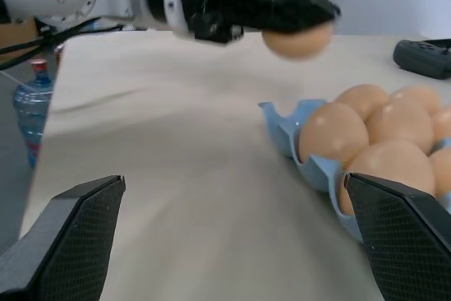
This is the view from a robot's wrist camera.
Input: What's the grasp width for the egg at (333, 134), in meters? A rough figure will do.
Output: 0.04 meters.
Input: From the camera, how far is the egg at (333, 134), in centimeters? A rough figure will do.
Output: 19 centimeters.
